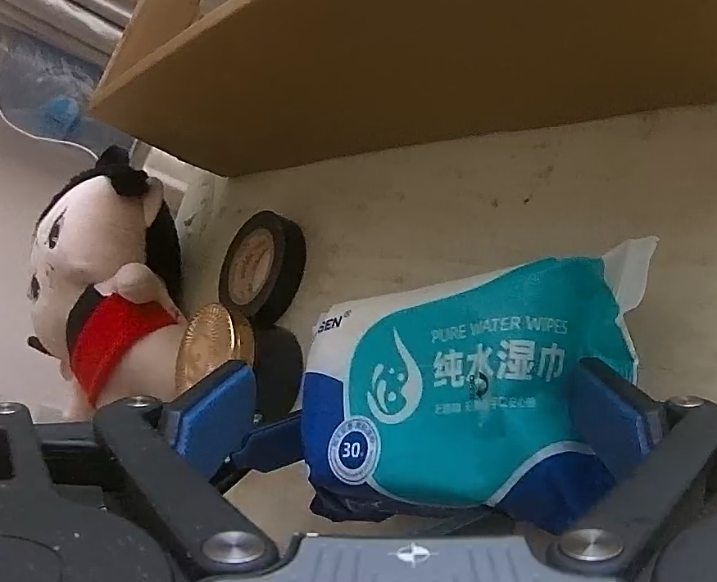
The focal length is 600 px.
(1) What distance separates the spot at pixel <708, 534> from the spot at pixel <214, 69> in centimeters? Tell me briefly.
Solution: Approximately 24.2 centimetres.
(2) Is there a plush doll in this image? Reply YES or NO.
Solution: YES
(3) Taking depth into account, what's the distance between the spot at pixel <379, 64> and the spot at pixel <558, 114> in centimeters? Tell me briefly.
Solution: Just about 6.6 centimetres.
